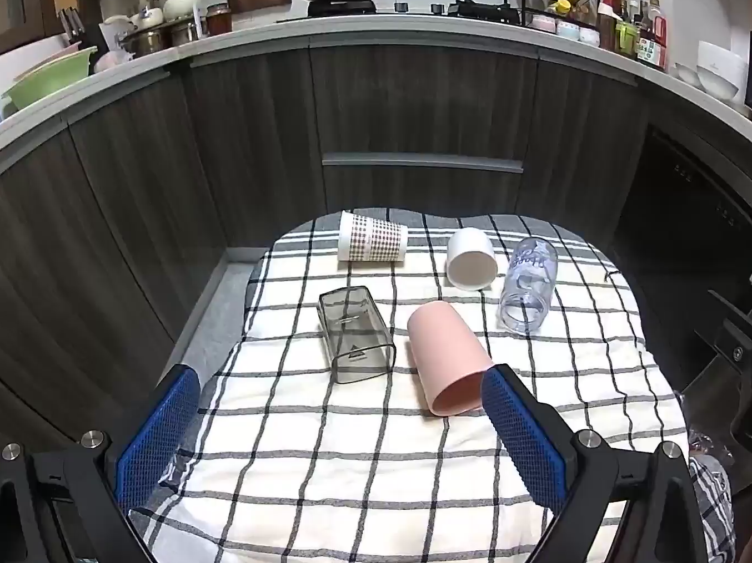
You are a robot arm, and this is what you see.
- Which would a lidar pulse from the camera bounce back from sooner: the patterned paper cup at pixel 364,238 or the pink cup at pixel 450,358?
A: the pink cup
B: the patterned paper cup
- A
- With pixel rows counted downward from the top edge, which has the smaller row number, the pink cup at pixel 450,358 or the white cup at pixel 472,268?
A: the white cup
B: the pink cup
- A
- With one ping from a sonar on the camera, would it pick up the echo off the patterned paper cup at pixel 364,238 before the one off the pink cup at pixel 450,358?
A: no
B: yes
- A
